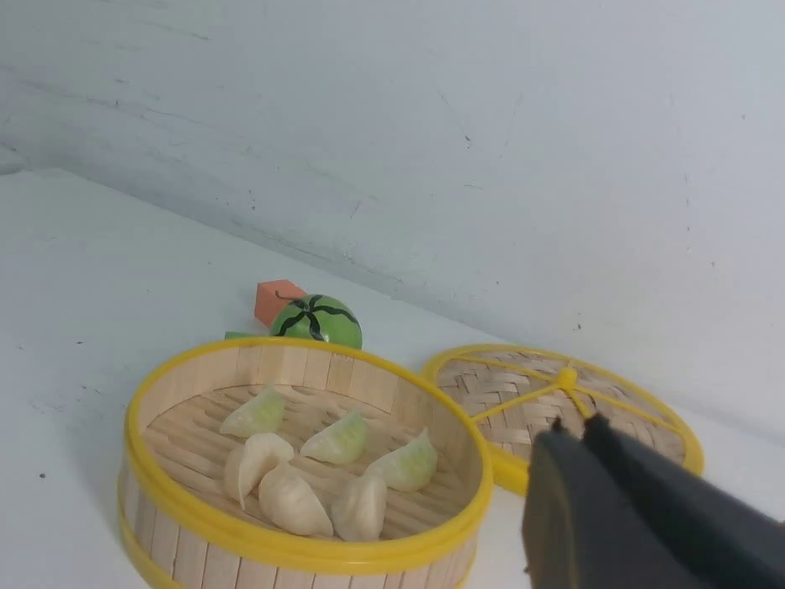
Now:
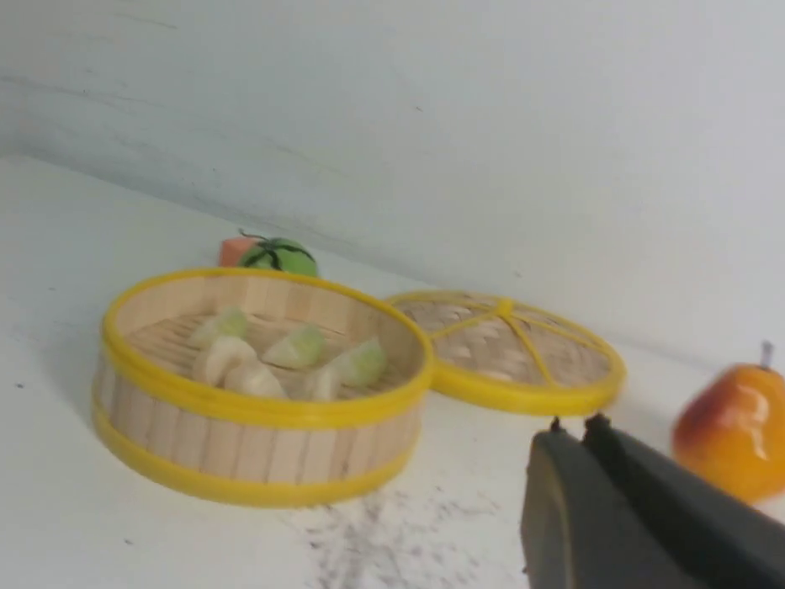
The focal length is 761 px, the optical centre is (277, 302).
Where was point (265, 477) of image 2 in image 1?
out of view
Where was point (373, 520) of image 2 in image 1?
out of view
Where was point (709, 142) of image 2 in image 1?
out of view
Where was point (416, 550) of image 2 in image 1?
out of view
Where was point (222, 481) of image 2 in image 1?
out of view
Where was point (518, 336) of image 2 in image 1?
hidden
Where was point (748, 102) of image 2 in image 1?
out of view
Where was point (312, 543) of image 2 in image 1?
out of view
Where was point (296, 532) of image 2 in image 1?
out of view
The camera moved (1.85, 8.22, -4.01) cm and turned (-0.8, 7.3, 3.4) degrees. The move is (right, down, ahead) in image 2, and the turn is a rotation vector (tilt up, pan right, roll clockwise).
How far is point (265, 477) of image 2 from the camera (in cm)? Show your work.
Match in image 1: out of view, so can't triangulate
Estimated depth ≈ 39.4 cm
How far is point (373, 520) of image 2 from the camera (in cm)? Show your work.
Match in image 1: out of view, so can't triangulate
Estimated depth ≈ 39.1 cm
